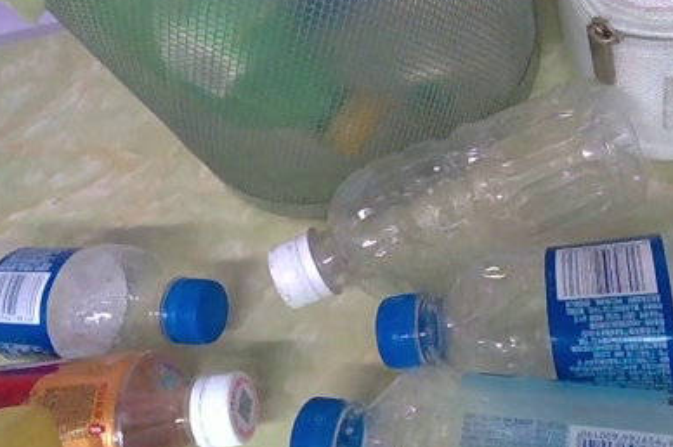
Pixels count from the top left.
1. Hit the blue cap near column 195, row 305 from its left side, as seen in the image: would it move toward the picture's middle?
Yes.
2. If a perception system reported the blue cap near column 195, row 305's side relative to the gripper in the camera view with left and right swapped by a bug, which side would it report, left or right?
Right.
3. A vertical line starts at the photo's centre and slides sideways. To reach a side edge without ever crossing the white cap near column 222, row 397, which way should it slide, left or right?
Right.
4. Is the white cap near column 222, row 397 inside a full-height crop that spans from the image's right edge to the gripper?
No.
